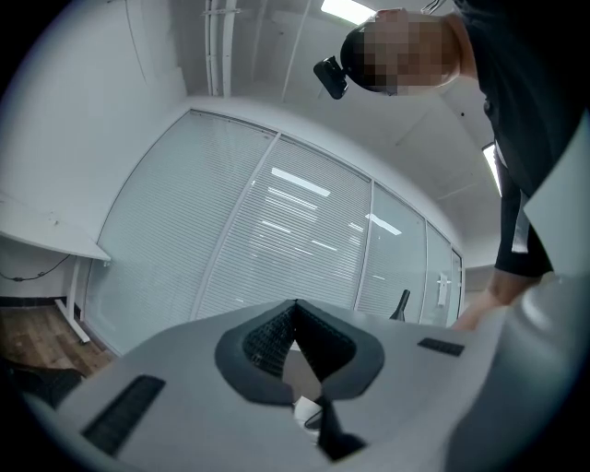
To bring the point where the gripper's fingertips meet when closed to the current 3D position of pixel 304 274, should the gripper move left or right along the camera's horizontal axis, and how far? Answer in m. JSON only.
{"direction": "right", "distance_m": 0.060}

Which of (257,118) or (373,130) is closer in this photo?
(257,118)

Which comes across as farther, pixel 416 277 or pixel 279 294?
pixel 416 277

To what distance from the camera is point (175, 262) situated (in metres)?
0.749

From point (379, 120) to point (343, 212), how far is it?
6.182 ft

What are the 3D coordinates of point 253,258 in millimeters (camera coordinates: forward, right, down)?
(897, -279, 156)

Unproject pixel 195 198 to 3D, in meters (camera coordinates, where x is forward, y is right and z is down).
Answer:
(0.867, -0.715, -0.264)

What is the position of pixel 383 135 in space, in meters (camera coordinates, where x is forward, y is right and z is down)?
(1.787, 1.466, -1.641)

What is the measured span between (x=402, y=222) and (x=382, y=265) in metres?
0.659

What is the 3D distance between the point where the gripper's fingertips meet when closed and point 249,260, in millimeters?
846

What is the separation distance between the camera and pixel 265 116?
1197 mm

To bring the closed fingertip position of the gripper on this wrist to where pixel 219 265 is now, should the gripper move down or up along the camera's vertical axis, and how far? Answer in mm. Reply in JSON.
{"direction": "down", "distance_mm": 147}

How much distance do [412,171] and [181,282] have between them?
3.248m

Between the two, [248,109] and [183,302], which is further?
[248,109]

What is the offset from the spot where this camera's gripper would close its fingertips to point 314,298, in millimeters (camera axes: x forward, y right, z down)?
(835, 133, 400)

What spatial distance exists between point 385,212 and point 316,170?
2.850 ft

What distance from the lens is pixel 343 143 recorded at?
1.416 metres

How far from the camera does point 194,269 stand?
0.778 metres

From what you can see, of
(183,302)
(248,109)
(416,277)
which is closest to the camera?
(183,302)

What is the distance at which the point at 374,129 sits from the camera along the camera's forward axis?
1.749 m

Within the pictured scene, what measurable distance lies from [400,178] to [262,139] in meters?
1.871

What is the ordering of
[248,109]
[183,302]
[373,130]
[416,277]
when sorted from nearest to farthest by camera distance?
[183,302], [248,109], [416,277], [373,130]

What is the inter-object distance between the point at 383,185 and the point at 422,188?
121.5 centimetres

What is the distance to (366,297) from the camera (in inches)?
41.34

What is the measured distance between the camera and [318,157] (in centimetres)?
124.9

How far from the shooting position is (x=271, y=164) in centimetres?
109.0

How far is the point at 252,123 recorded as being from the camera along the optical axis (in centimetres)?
111.2
